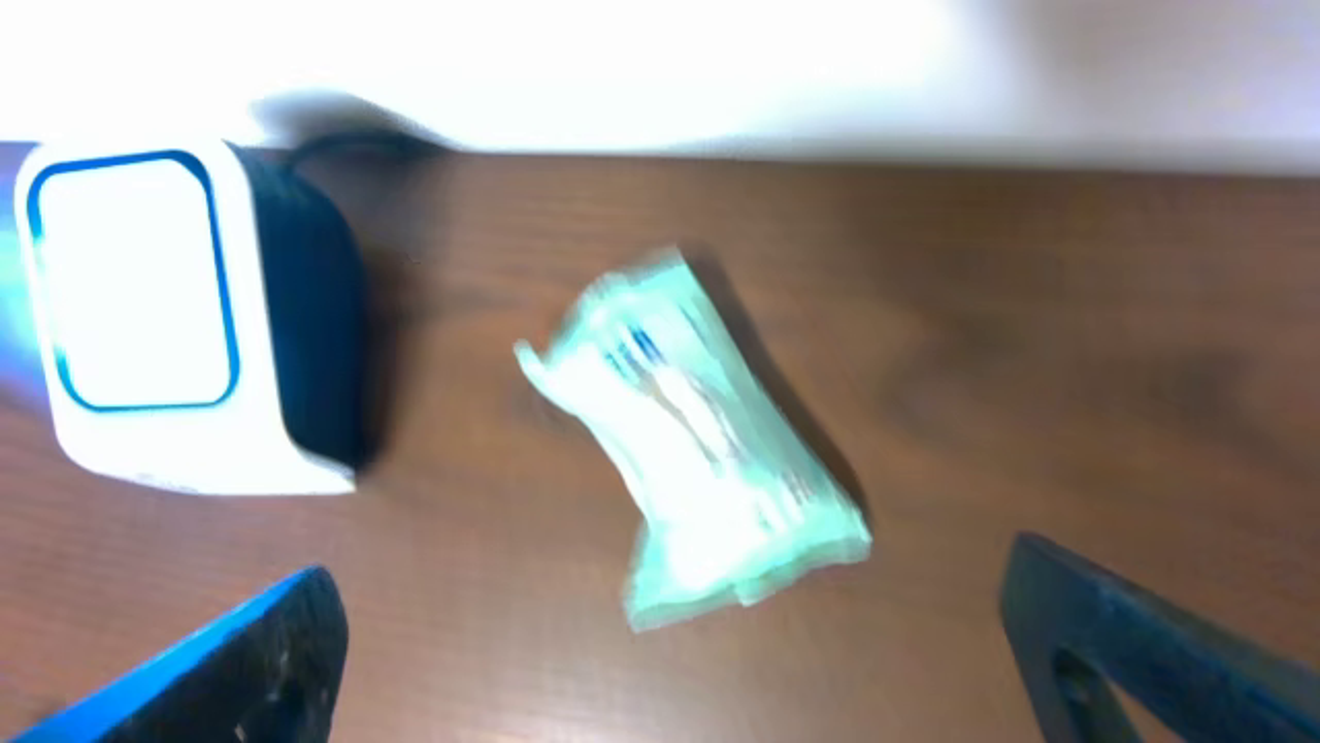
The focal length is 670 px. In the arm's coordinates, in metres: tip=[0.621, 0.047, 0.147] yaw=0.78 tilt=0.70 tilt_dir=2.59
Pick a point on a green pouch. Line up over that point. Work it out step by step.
Green pouch: at (753, 519)
Spot straight below the gripper: (733, 570)
Gap right in the image: about 0.007 m
Gap up in the image: about 0.017 m
Image right, in the arm's axes = (cos(yaw), sin(yaw)) = (cos(0.78), sin(0.78)) = (0.711, 0.703)
Image up, in the arm's axes = (-sin(yaw), cos(yaw)) = (-0.703, 0.711)
Move = gap right * image right + gap up * image up = 0.007 * (0.711, 0.703) + 0.017 * (-0.703, 0.711) = (-0.007, 0.017) m
Target = tip + move = (0.621, 0.047) + (-0.007, 0.017) = (0.614, 0.064) m
Distance to move = sqrt((-0.007)^2 + 0.017^2) = 0.018 m
Already lined up (within 0.02 m)? 0.018 < 0.02, so yes
